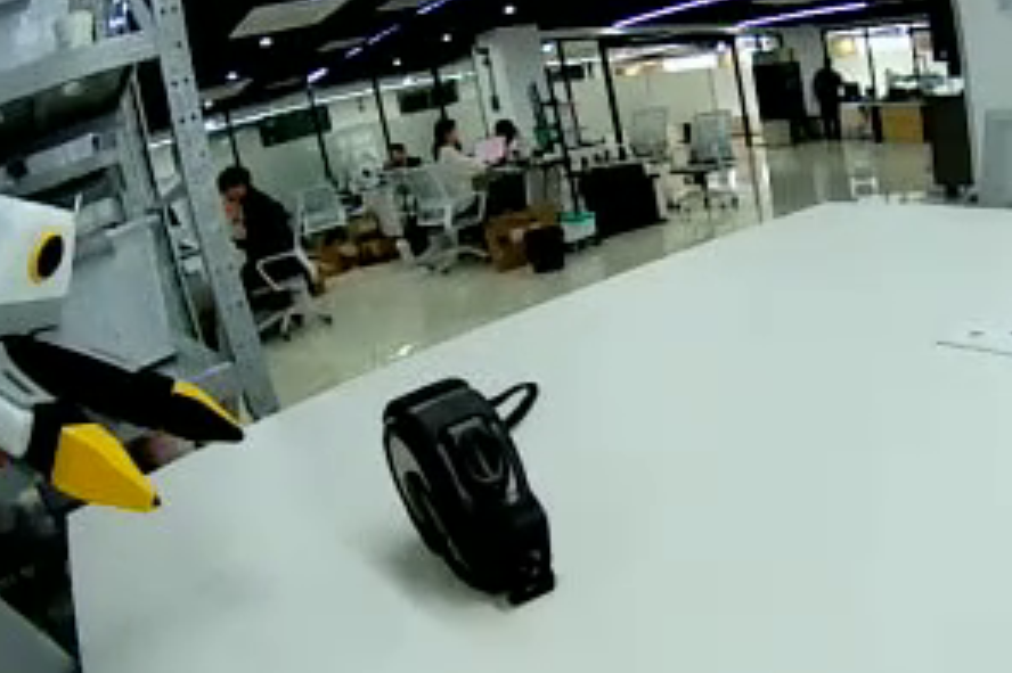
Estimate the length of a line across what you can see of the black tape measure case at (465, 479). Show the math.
Physical size: about 9.4 cm
Edge pixels: (456, 379), (476, 586)
Size in the image = sqrt((476 - 456)^2 + (586 - 379)^2) = 208 px
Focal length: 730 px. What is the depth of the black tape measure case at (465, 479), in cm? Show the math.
Depth = focal length * physical size / size in the image = 730 * 9.4 / 208 = 33.0 cm
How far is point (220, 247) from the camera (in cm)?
97.1
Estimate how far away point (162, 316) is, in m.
1.122
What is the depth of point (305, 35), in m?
4.914
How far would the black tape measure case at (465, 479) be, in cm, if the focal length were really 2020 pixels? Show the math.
Depth = focal length * physical size / size in the image = 2020 * 9.4 / 208 = 91.3 cm
